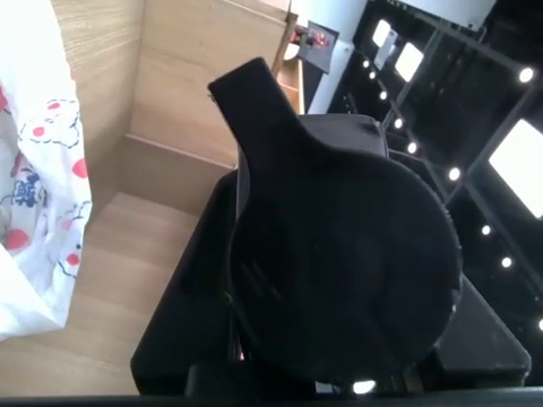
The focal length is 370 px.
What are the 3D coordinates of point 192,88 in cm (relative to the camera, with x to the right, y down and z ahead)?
(-15.0, -22.0, 70.6)

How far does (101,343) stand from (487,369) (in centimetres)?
57.4

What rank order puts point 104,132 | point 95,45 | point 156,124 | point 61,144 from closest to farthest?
1. point 61,144
2. point 95,45
3. point 104,132
4. point 156,124

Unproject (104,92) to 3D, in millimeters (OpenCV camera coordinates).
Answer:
(-263, -176, 580)

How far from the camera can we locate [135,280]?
639mm

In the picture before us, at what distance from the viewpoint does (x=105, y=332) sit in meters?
0.55

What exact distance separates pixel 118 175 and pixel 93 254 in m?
0.19

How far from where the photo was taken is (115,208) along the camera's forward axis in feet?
2.51

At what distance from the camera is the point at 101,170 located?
0.67 meters

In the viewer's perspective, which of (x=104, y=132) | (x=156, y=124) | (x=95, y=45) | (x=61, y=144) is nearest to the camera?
(x=61, y=144)

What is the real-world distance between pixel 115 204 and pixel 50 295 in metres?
0.41

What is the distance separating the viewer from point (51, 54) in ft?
0.96

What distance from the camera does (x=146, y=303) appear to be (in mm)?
612

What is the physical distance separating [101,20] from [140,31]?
16.5 centimetres

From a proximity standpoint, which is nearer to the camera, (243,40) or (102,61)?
(102,61)

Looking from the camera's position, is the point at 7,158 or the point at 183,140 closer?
the point at 7,158

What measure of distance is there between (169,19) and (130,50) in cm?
8.7

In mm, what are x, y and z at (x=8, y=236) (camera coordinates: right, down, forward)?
(-293, 37, 409)

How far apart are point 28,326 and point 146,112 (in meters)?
0.50

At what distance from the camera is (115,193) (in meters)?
0.80

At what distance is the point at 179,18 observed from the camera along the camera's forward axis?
0.64 m

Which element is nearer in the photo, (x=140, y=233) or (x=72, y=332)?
(x=72, y=332)

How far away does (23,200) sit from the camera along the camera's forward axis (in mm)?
414
